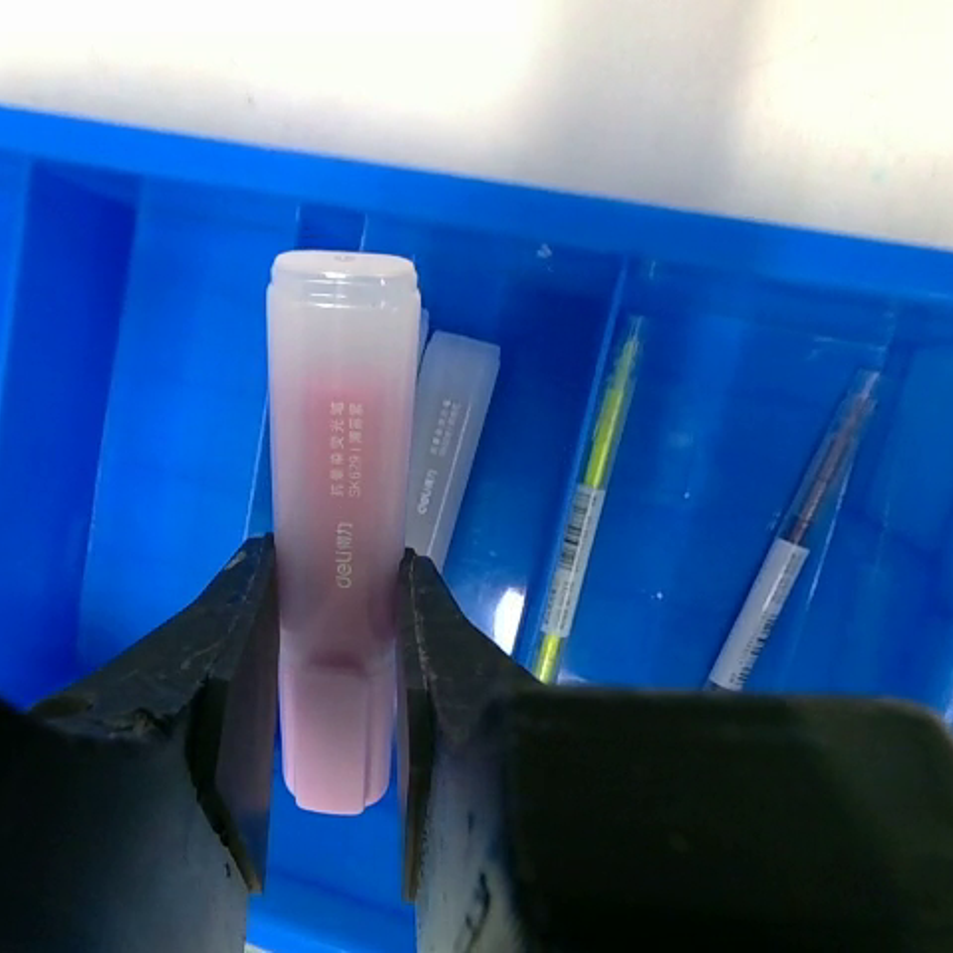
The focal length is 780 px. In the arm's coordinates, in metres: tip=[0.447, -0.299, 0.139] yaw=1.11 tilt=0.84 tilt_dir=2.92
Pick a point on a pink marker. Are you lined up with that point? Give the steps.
Pink marker: at (330, 497)
Spot straight below the gripper: (341, 570)
Gap right in the picture ~ 0.004 m
Gap up in the picture ~ 0.015 m
Picture right, in the arm's axes = (cos(yaw), sin(yaw)) = (cos(1.11), sin(1.11)) = (0.445, 0.896)
Picture up, in the arm's axes = (-sin(yaw), cos(yaw)) = (-0.896, 0.445)
Move = gap right * picture right + gap up * picture up = 0.004 * (0.445, 0.896) + 0.015 * (-0.896, 0.445) = (-0.012, 0.010) m
Target = tip + move = (0.447, -0.299) + (-0.012, 0.010) = (0.435, -0.289) m
Distance to move = sqrt((-0.012)**2 + 0.010**2) = 0.016 m
Lined up (within 0.02 m)? 0.016 < 0.02, so yes
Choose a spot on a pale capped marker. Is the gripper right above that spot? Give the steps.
Pale capped marker: at (443, 447)
Spot straight below the gripper: (341, 570)
Gap right in the picture ~ 0.002 m
Gap up in the picture ~ 0.020 m
Picture right, in the arm's axes = (cos(yaw), sin(yaw)) = (cos(1.11), sin(1.11)) = (0.445, 0.896)
Picture up, in the arm's axes = (-sin(yaw), cos(yaw)) = (-0.896, 0.445)
Move = gap right * picture right + gap up * picture up = 0.002 * (0.445, 0.896) + 0.020 * (-0.896, 0.445) = (-0.017, 0.011) m
Target = tip + move = (0.447, -0.299) + (-0.017, 0.011) = (0.430, -0.288) m
Distance to move = sqrt((-0.017)**2 + 0.011**2) = 0.02025 m
Lined up (within 0.02 m)? 0.02025 >= 0.02, so no
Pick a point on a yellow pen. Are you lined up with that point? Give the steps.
Yellow pen: at (592, 497)
Spot straight below the gripper: (341, 570)
Gap right in the picture ~ 0.047 m
Gap up in the picture ~ 0.006 m
Picture right, in the arm's axes = (cos(yaw), sin(yaw)) = (cos(1.11), sin(1.11)) = (0.445, 0.896)
Picture up, in the arm's axes = (-sin(yaw), cos(yaw)) = (-0.896, 0.445)
Move = gap right * picture right + gap up * picture up = 0.047 * (0.445, 0.896) + 0.006 * (-0.896, 0.445) = (0.016, 0.045) m
Target = tip + move = (0.447, -0.299) + (0.016, 0.045) = (0.463, -0.254) m
Distance to move = sqrt(0.016**2 + 0.045**2) = 0.048 m
Lined up (within 0.02 m)? 0.048 >= 0.02, so no
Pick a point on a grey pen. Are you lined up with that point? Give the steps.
Grey pen: at (801, 525)
Spot straight below the gripper: (341, 570)
Gap right in the picture ~ 0.107 m
Gap up in the picture ~ -0.002 m
Picture right, in the arm's axes = (cos(yaw), sin(yaw)) = (cos(1.11), sin(1.11)) = (0.445, 0.896)
Picture up, in the arm's axes = (-sin(yaw), cos(yaw)) = (-0.896, 0.445)
Move = gap right * picture right + gap up * picture up = 0.107 * (0.445, 0.896) + (-0.002) * (-0.896, 0.445) = (0.049, 0.095) m
Target = tip + move = (0.447, -0.299) + (0.049, 0.095) = (0.496, -0.204) m
Distance to move = sqrt(0.049**2 + 0.095**2) = 0.107 m
Lined up (within 0.02 m)? 0.107 >= 0.02, so no
